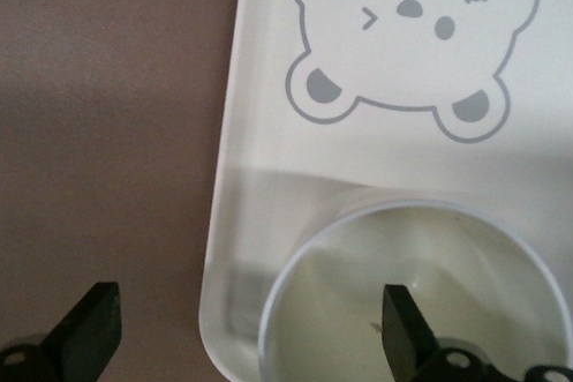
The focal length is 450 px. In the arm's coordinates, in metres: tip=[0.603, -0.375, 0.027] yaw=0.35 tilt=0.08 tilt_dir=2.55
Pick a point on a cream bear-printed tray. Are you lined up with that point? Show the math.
Cream bear-printed tray: at (438, 45)
Going straight down, the gripper lands at: (259, 280)
Gap right in the image: about 0.078 m
Gap up in the image: about 0.099 m
Image right, in the arm's axes = (cos(yaw), sin(yaw)) = (cos(0.35), sin(0.35)) = (0.939, 0.343)
Image up, in the arm's axes = (-sin(yaw), cos(yaw)) = (-0.343, 0.939)
Move = gap right * image right + gap up * image up = 0.078 * (0.939, 0.343) + 0.099 * (-0.343, 0.939) = (0.039, 0.120) m
New position = tip + move = (0.603, -0.375) + (0.039, 0.120) = (0.642, -0.255) m
Length of the move = sqrt(0.039^2 + 0.120^2) = 0.126 m
Lined up (within 0.02 m)? 0.126 >= 0.02, so no
